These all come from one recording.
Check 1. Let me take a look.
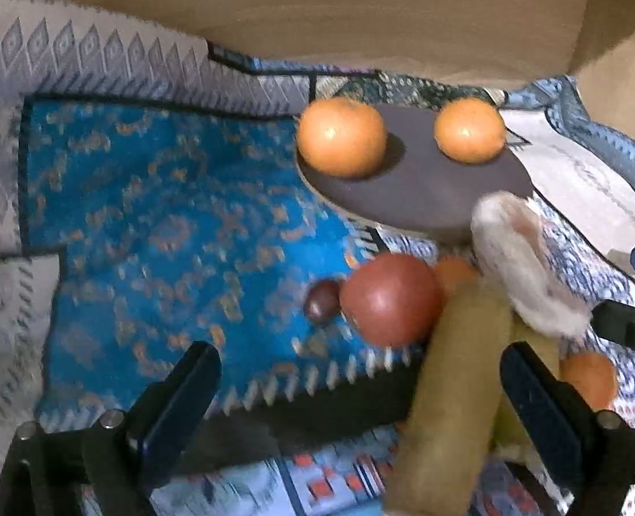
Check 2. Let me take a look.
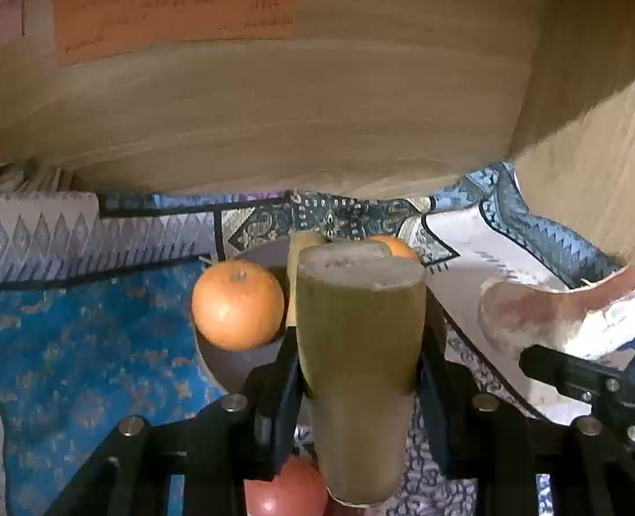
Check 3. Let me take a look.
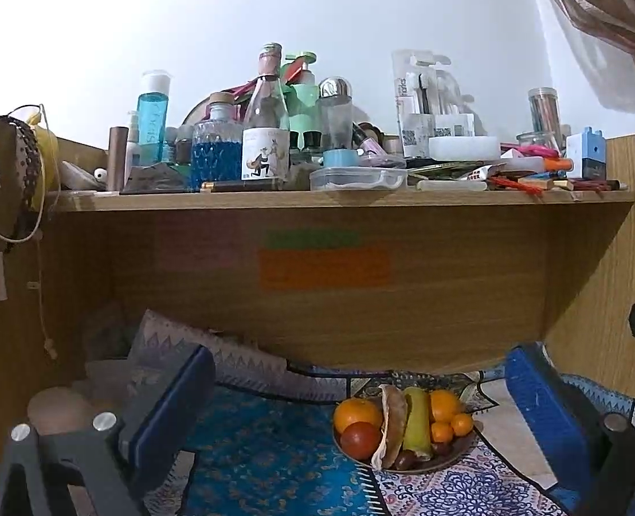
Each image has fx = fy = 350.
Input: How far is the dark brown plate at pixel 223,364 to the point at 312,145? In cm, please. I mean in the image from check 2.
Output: 21.7 centimeters
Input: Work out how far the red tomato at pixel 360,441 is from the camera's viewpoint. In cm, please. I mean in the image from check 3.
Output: 37.6 centimeters
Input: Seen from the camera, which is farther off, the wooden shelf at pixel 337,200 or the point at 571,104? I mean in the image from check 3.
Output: the point at 571,104
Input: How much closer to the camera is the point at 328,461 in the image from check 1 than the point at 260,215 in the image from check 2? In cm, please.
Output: 20.6 centimeters
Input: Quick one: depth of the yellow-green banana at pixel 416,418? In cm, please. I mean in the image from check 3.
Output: 41.2 centimeters
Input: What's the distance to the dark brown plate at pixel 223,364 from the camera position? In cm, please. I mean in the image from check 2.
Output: 23.3 centimeters
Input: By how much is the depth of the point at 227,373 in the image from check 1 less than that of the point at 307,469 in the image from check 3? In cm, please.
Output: 22.3 centimeters
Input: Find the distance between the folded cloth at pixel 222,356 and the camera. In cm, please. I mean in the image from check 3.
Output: 41.8 centimeters
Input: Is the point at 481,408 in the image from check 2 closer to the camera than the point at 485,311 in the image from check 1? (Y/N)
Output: Y
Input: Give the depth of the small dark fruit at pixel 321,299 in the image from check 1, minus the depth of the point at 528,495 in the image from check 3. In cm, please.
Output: -8.9 centimeters
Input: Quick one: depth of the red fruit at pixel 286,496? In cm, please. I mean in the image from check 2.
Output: 14.6 centimeters
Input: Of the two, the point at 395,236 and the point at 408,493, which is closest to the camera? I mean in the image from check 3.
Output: the point at 408,493
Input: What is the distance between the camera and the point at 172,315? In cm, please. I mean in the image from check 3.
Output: 54.8 centimeters
